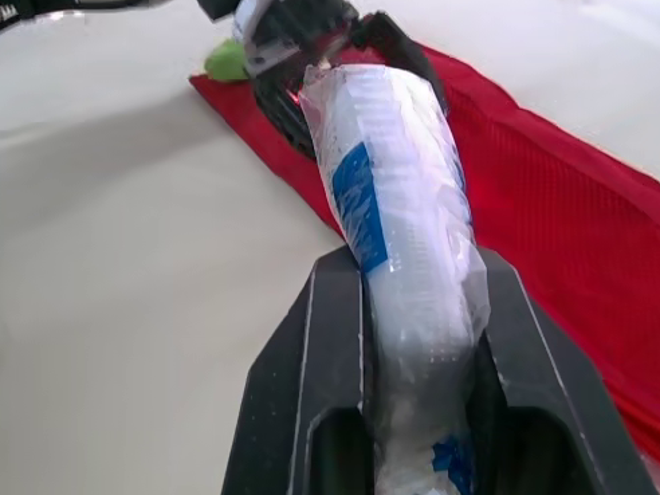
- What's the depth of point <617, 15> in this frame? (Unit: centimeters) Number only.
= 48.4
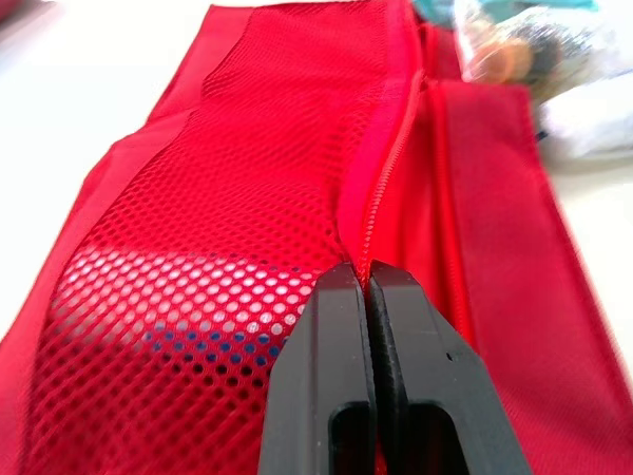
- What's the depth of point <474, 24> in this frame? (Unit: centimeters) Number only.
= 18.7
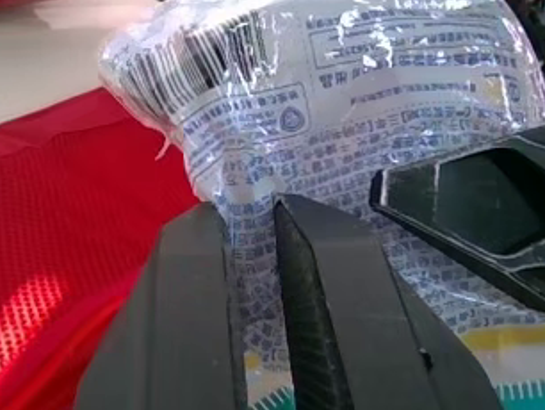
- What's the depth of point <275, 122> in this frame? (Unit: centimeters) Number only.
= 11.0
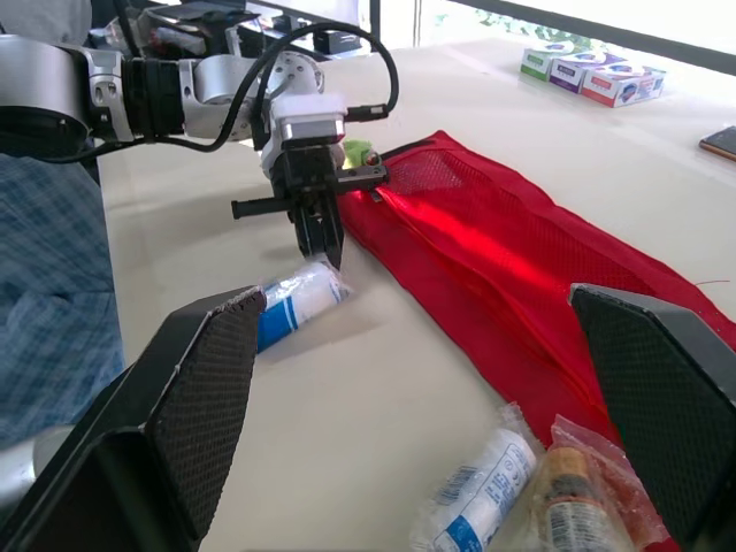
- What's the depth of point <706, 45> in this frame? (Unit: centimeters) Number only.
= 71.6
